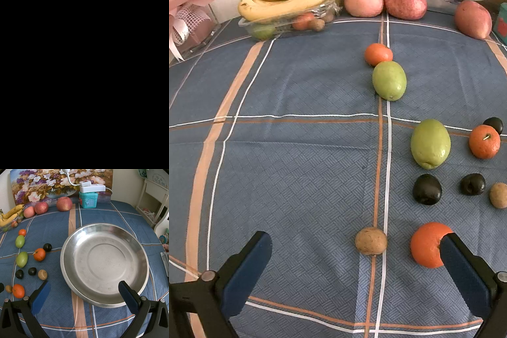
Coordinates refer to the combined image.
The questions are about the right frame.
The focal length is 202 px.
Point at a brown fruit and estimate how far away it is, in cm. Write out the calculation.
Location: (370, 240)
Endpoints: (354, 241), (387, 241)
Size in pixels = 387 - 354 = 33 px
True size ≈ 2.7 cm
Distance = focal length * true size / size in pixels = 202 * 2.7 / 33 = 16.5 cm
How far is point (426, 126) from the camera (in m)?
0.179
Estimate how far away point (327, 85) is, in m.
0.240
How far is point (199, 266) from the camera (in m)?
0.174
